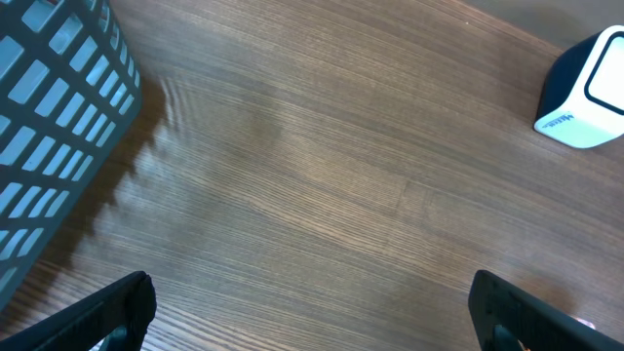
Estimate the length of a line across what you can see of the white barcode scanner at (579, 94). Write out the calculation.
True span ≈ 13.1 cm
Endpoints: (579, 44), (579, 147)
Span in the image = 147 − 44 = 103 px
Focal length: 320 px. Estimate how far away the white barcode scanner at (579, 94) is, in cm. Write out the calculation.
Depth = focal length × true span ÷ span in the image = 320 × 13.1 ÷ 103 = 40.7 cm
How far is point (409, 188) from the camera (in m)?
0.382
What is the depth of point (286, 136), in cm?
36.9
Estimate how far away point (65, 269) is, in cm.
30.9
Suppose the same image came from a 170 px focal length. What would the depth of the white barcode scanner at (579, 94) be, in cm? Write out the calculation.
Depth = focal length × true span ÷ span in the image = 170 × 13.1 ÷ 103 = 21.6 cm
